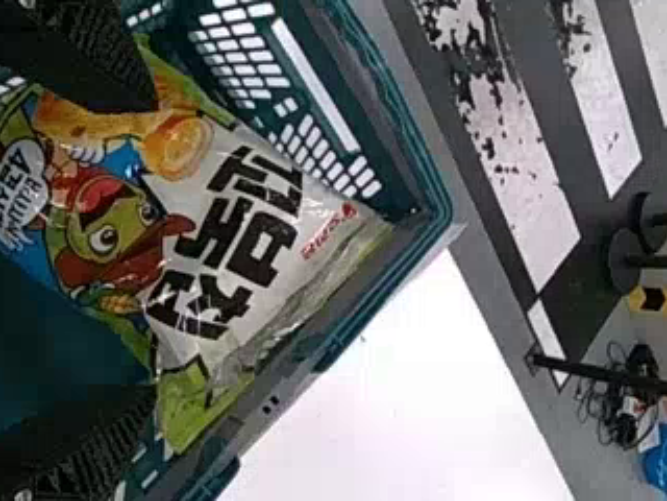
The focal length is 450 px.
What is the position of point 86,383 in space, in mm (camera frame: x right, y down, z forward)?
(-165, 88, 299)

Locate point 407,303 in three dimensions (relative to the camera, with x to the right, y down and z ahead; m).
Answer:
(0.074, 0.053, 0.455)

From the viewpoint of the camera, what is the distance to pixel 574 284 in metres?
2.006

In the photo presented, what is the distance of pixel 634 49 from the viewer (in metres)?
2.311

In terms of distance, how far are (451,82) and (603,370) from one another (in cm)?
115.3

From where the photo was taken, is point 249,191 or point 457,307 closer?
point 249,191

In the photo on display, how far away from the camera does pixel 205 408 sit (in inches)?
8.47

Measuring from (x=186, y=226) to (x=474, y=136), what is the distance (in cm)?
157.1

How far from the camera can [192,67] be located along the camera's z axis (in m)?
0.341

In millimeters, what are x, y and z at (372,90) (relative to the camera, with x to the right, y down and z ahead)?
(20, -82, 231)

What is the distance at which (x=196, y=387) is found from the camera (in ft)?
0.711

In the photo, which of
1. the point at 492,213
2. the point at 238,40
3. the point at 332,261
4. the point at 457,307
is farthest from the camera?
the point at 492,213

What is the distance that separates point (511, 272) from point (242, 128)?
65.91 inches

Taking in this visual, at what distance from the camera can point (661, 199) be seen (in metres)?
2.496

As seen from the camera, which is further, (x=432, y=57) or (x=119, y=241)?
(x=432, y=57)

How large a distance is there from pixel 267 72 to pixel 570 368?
5.829ft

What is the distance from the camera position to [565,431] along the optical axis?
198.6 cm

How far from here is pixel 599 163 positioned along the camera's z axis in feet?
6.973

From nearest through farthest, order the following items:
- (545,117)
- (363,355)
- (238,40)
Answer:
(238,40), (363,355), (545,117)

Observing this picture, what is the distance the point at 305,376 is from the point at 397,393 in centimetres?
25.9

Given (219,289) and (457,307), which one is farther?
(457,307)

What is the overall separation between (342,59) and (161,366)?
0.583 ft

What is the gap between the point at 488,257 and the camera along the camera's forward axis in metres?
1.683
